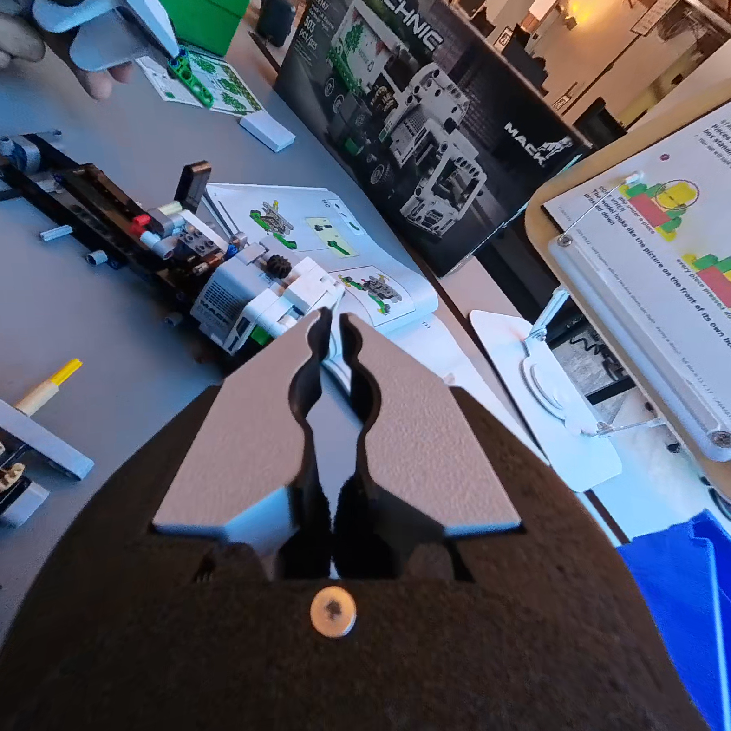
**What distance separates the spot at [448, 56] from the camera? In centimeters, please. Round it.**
38

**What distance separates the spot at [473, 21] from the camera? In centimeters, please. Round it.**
429

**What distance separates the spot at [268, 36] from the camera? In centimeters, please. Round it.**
57

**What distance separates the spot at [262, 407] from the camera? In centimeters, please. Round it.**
9

